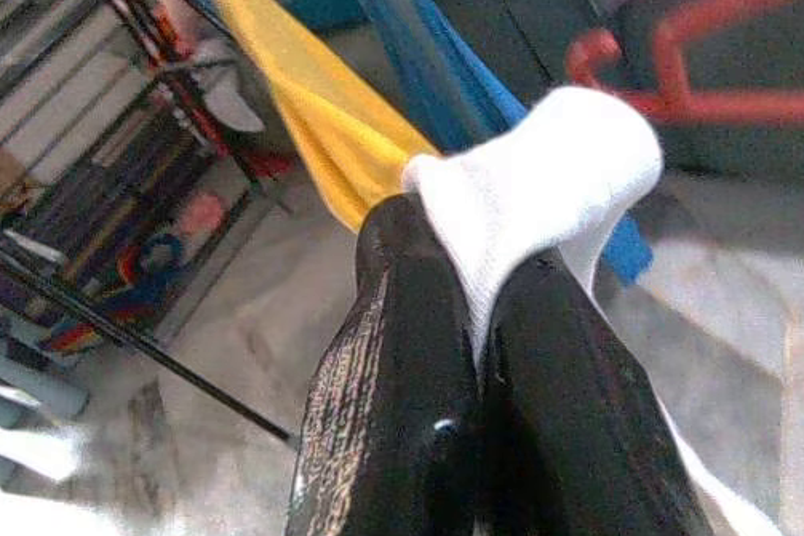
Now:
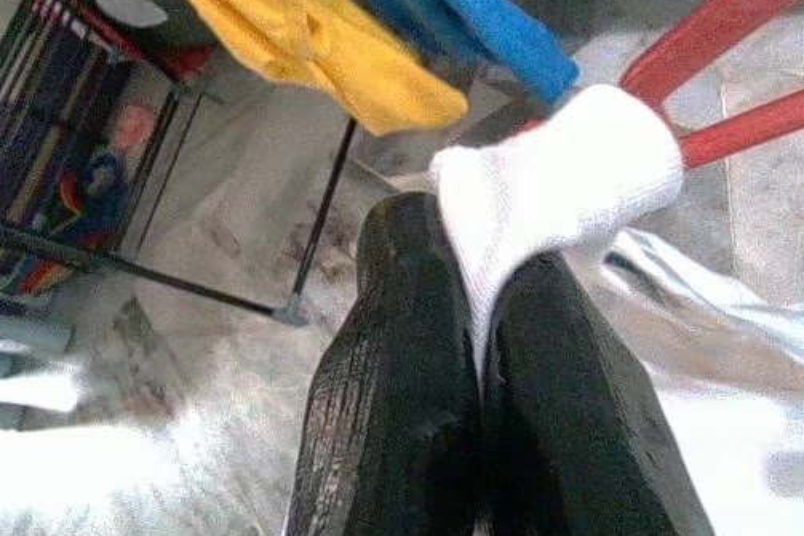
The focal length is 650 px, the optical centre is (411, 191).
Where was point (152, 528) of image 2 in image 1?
out of view
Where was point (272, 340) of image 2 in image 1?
[280, 466]
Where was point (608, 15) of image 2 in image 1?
[680, 221]
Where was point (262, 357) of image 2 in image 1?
[266, 482]
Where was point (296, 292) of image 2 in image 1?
hidden
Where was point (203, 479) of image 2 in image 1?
out of view
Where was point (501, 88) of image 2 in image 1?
hidden
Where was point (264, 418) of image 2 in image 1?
out of view
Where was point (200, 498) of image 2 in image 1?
out of view
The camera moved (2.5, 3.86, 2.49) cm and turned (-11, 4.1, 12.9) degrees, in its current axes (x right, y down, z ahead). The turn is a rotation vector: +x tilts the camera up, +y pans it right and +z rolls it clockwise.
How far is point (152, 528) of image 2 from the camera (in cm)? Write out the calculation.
Same point in image 1: out of view, so can't triangulate
Estimated depth ≈ 113.5 cm
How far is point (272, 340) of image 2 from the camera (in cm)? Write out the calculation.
Same point in image 1: (280, 466)
Lens distortion: small
With the camera's turn undone = (280, 466) rotated by (11, -4.1, -12.9) degrees = (289, 358)
Parallax in y = 358 - 340 = 18 px
Pixels from centre = 358 - 191 = 167 px
Depth = (focal length × move down - pixels from centre × move ahead) / parallax = (650 × 3.86 - 167 × 2.49) / 18 = (2509 - 415.83) / 18 = 2093.17 / 18 = 116.3 cm
